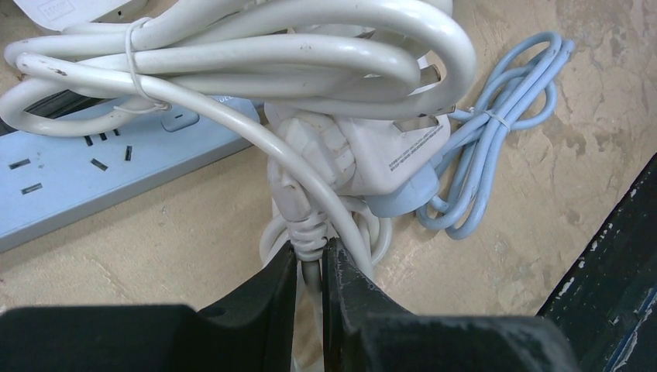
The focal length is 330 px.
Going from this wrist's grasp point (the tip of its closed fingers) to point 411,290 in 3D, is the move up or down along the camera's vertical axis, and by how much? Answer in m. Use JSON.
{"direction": "down", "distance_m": 0.041}

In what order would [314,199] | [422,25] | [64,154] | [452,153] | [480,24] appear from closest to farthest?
1. [422,25]
2. [314,199]
3. [64,154]
4. [452,153]
5. [480,24]

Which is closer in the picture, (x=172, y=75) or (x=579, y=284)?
(x=172, y=75)

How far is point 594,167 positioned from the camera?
27.9 centimetres

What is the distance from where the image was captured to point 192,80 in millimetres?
105

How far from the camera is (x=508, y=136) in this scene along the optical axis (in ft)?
0.85

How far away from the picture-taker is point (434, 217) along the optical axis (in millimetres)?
226

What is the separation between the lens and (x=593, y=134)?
0.29 meters

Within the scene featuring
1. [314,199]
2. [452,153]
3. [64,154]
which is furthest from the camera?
[452,153]

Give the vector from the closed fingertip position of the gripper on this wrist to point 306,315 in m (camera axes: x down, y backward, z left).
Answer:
(0.049, -0.046, 0.008)

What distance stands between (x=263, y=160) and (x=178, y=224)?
61 millimetres

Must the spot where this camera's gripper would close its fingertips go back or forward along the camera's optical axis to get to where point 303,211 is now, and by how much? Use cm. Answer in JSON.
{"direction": "back", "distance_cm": 4.5}

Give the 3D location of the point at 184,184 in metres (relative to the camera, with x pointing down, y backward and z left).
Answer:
(-0.002, -0.191, 0.086)

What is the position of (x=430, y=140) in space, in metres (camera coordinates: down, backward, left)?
(-0.020, -0.137, -0.040)

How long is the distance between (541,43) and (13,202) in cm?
38.2

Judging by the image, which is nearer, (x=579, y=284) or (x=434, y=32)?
(x=434, y=32)

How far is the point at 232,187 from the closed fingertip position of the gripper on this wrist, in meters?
0.08

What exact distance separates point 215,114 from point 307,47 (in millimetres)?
35

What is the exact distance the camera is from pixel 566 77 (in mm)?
290

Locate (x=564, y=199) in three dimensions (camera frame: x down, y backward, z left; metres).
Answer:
(0.008, -0.263, -0.184)

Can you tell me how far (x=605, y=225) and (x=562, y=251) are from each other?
0.05 m

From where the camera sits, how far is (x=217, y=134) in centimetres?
18.3

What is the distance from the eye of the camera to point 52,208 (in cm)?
15.9

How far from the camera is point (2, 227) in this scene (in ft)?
0.50

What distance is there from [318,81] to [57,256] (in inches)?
6.75

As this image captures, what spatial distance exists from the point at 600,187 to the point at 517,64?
0.12m

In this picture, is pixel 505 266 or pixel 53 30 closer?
pixel 53 30
